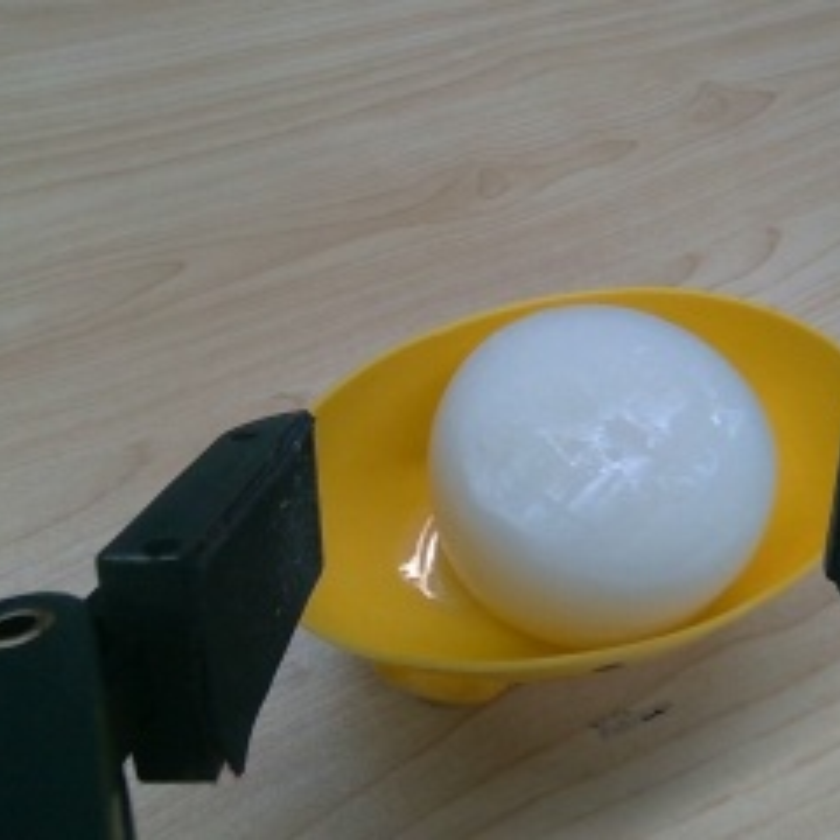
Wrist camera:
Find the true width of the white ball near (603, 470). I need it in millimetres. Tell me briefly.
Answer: The white ball near (603, 470) is approximately 62 millimetres in width.
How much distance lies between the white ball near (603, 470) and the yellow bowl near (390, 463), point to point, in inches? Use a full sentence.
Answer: Taking depth into account, the white ball near (603, 470) and the yellow bowl near (390, 463) are 2.0 inches apart.
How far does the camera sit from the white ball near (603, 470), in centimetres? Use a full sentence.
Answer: The estimated depth of the white ball near (603, 470) from the camera is 13.3 centimetres.
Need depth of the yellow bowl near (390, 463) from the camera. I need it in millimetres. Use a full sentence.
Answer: The estimated depth of the yellow bowl near (390, 463) from the camera is 161 millimetres.
